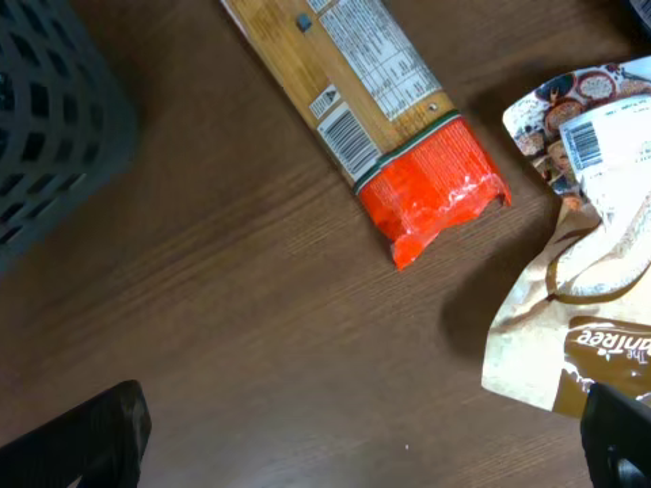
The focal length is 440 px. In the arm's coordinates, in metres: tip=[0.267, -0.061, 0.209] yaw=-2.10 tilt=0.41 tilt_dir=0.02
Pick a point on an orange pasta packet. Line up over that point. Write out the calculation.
Orange pasta packet: at (370, 94)
Going straight down, the gripper lands at: (437, 267)
Offset right in the image ≈ -0.040 m
Offset up in the image ≈ 0.112 m
Image right, in the arm's axes = (cos(yaw), sin(yaw)) = (cos(-2.10), sin(-2.10)) = (-0.505, -0.863)
Image up, in the arm's axes = (-sin(yaw), cos(yaw)) = (0.863, -0.505)
Move = offset right · image right + offset up · image up = -0.040 · (-0.505, -0.863) + 0.112 · (0.863, -0.505) = (0.117, -0.022) m
Goal = tip + move = (0.267, -0.061) + (0.117, -0.022) = (0.384, -0.083) m
Distance to move = √(0.117² + (-0.022)²) = 0.119 m
Lined up before the move (within 0.02 m)? 0.119 ≥ 0.02, so no
